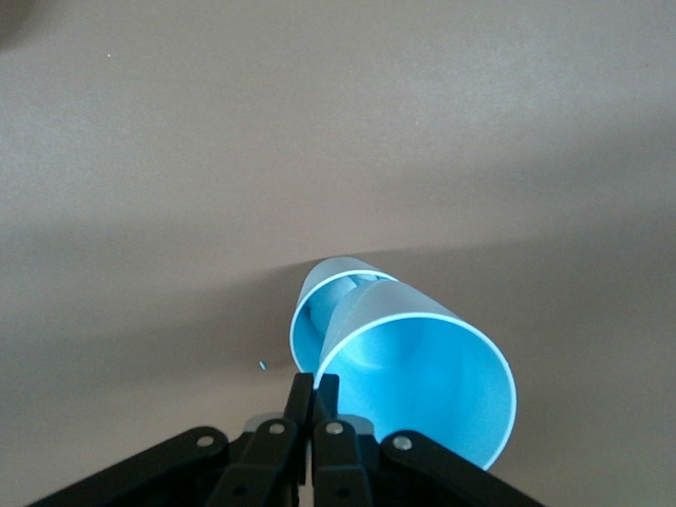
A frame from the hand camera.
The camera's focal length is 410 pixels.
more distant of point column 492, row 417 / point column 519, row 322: Point column 519, row 322.
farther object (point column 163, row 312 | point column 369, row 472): Point column 163, row 312.
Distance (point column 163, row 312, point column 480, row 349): 9 in.
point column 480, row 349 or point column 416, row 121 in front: Point column 480, row 349.
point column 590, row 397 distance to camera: 14 in.
